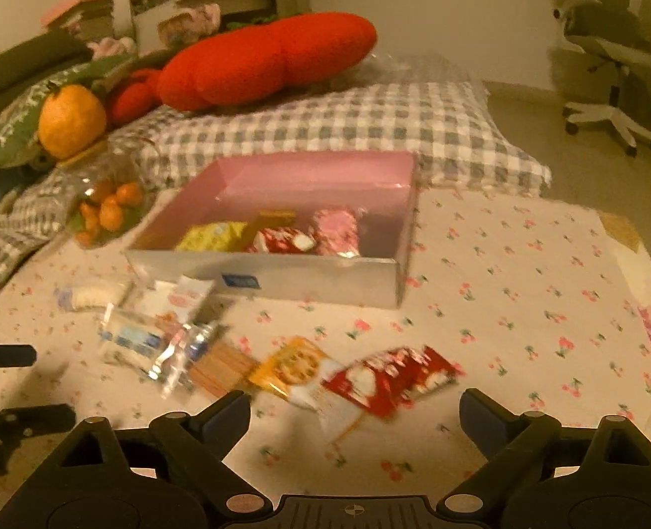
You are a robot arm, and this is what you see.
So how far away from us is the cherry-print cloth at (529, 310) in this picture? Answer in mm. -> 255 millimeters.
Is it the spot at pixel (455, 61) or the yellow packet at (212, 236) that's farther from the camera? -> The spot at pixel (455, 61).
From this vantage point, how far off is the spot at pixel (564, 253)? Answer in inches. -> 11.8 inches.
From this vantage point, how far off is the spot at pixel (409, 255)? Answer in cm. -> 32.2 centimeters.
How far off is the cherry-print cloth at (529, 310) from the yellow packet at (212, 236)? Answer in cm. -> 28.8 centimeters.
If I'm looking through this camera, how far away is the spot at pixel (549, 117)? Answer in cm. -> 159.0 centimeters.
